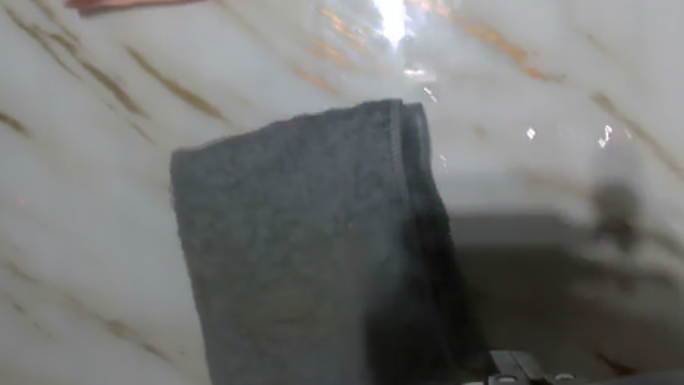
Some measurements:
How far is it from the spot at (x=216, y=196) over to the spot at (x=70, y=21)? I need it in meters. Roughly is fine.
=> 0.14
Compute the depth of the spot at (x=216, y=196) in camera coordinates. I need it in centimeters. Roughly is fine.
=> 39
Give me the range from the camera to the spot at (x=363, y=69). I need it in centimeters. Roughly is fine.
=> 41
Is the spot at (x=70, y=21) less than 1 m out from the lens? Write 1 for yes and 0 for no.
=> 1
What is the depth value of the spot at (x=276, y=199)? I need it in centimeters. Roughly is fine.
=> 39
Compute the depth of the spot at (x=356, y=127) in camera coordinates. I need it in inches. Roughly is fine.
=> 15
